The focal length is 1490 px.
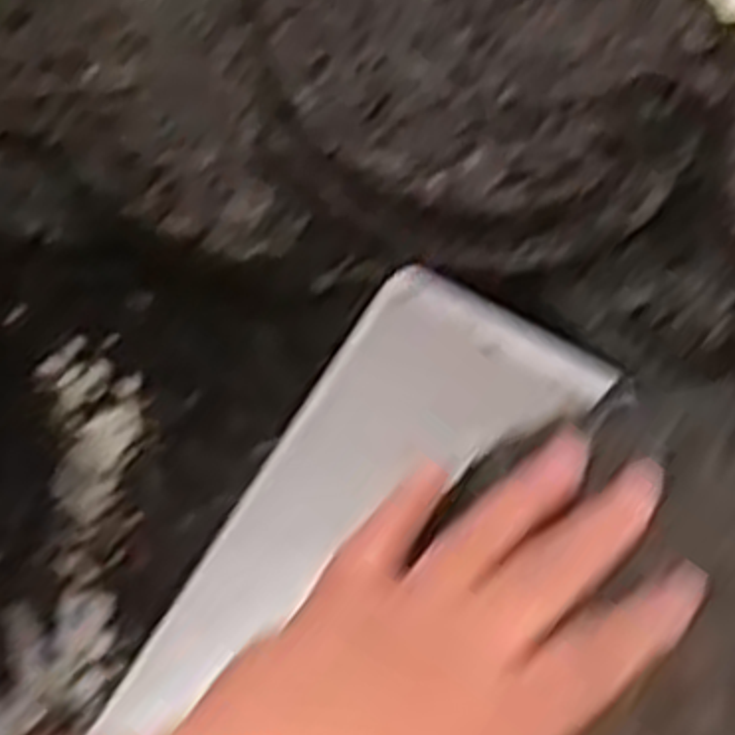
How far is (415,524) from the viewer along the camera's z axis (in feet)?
1.399

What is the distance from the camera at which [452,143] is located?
0.620 meters

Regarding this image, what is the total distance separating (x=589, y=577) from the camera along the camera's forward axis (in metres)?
0.414

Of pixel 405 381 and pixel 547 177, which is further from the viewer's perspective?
pixel 547 177

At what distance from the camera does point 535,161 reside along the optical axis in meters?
0.613

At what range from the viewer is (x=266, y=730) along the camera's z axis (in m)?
0.372

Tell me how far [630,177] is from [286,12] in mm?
164

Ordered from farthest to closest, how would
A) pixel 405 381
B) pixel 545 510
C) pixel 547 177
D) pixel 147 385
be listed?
pixel 147 385 → pixel 547 177 → pixel 405 381 → pixel 545 510

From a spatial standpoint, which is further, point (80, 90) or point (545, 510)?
point (80, 90)

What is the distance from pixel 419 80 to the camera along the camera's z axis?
0.634 m

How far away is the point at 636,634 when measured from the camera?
0.406 m

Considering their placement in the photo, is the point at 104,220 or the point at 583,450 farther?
the point at 104,220

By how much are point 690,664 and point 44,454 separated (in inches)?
13.62

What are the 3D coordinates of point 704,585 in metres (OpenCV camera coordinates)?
(0.096, 0.062, 0.420)

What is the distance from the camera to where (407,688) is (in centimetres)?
38.6

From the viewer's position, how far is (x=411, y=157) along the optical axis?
24.30 inches

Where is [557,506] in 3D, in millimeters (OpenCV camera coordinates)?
(55, 40, 428)

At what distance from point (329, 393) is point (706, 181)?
0.812ft

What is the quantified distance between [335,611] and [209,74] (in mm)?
340

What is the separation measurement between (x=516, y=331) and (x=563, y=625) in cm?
11.9

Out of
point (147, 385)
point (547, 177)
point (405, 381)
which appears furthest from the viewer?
point (147, 385)

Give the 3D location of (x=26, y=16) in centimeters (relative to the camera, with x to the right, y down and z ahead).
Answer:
(-16.2, -16.7, 73.3)
